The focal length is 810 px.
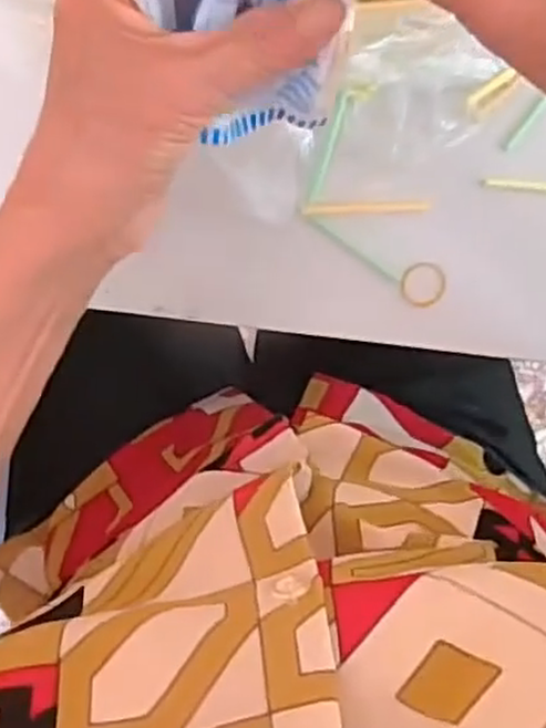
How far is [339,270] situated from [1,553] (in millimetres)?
246

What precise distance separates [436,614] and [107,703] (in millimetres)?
100

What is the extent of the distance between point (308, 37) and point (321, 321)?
161mm

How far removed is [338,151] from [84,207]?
15.7 cm

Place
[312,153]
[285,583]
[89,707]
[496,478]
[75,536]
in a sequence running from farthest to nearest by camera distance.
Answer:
1. [496,478]
2. [75,536]
3. [312,153]
4. [285,583]
5. [89,707]

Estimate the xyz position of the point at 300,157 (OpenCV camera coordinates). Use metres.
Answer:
(0.012, -0.095, 0.367)

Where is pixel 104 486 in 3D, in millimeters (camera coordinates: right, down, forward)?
(-96, 69, 455)

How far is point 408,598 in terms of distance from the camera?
255 mm

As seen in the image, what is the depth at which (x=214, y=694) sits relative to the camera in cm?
23.2

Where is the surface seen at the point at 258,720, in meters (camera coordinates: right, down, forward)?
(-0.004, 0.097, 0.223)

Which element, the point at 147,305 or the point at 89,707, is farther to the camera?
the point at 147,305

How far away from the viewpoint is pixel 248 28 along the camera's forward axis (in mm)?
243

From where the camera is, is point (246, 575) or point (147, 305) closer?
point (246, 575)

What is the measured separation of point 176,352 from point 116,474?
0.354ft

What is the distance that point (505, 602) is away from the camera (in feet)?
0.820

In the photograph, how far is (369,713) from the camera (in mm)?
228

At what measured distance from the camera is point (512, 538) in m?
0.363

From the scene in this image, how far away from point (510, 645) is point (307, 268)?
19.7 centimetres

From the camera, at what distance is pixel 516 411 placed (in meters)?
0.572

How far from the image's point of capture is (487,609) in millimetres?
249

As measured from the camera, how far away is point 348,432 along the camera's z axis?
368mm

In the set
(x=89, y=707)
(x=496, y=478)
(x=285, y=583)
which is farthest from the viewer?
(x=496, y=478)

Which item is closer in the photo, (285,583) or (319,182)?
(285,583)
